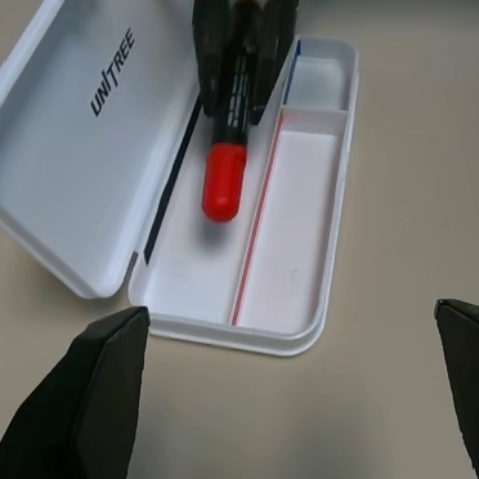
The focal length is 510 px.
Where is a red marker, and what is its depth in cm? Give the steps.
Pixel: (231, 131)
Opposite edges: (217, 108), (249, 113)
Apparent size = sqrt((249 - 217)^2 + (113 - 108)^2) = 32 px
Real size: about 1.5 cm
Distance from the camera = focal length * real size / apparent size = 510 * 1.5 / 32 = 23.9 cm
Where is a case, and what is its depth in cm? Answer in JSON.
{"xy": [85, 144], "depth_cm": 20.3}
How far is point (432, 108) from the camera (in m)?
0.291
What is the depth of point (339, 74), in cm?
29.9
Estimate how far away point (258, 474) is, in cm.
19.5
